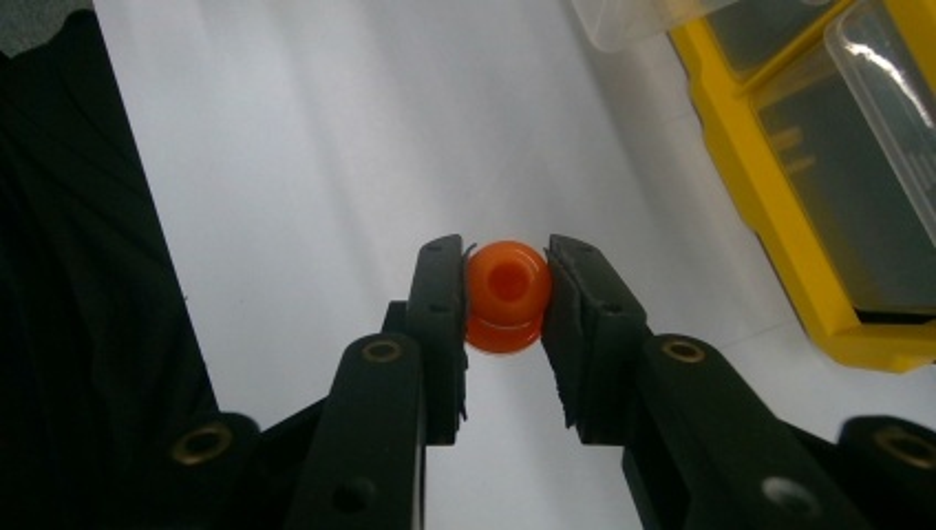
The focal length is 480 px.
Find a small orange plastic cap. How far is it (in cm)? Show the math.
Location: (508, 270)
Edges: (509, 241), (509, 352)
Size in pixels = 352 - 241 = 111 px
True size ~ 2.4 cm
Distance = focal length * true size / size in pixels = 480 * 2.4 / 111 = 10.4 cm
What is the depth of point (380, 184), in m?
0.259
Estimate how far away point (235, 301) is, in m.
0.254
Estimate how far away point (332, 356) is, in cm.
25.1
